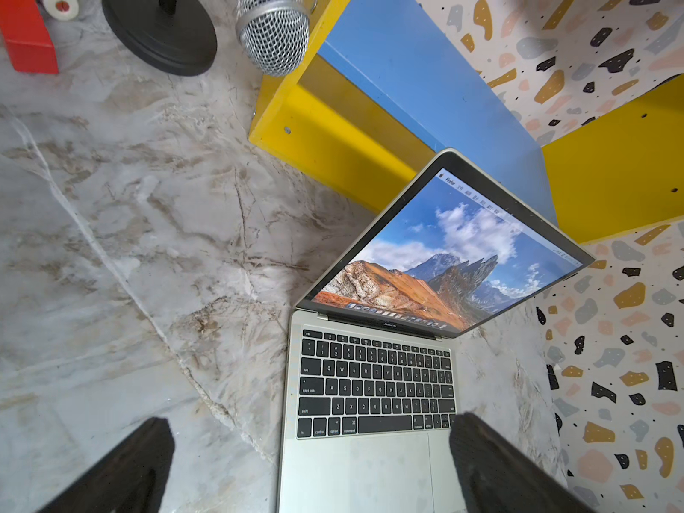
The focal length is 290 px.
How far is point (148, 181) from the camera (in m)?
0.270
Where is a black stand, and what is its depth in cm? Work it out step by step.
Position in the image: (165, 30)
Edge pixels: (118, 38), (216, 38)
Apparent size = 216 - 118 = 98 px
Real size ≈ 9.9 cm
Distance = focal length * real size / apparent size = 290 * 9.9 / 98 = 29.3 cm
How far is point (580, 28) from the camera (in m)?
0.458
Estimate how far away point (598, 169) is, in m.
0.456
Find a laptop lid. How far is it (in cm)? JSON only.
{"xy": [459, 252], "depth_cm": 27.7}
